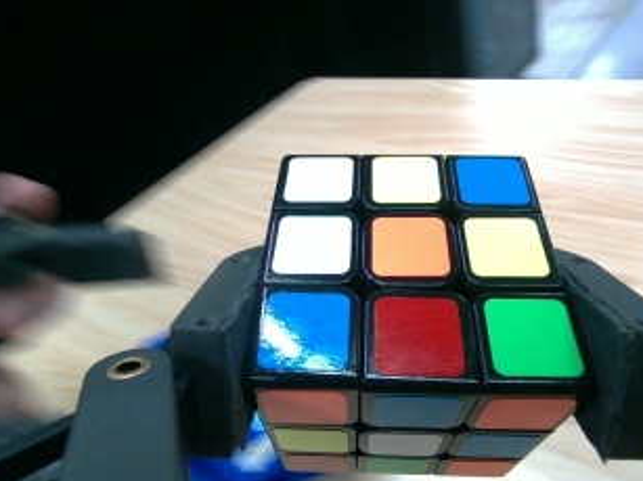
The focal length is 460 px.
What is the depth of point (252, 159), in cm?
50.0
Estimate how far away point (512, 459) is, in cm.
9.9
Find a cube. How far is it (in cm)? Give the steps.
Position in the image: (415, 304)
Edges: (258, 315), (570, 315)
Size in pixels = 570 − 258 = 312 px
Physical size ≈ 5.7 cm
Depth = focal length × physical size / size in pixels = 460 × 5.7 / 312 = 8.4 cm
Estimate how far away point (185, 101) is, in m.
1.117
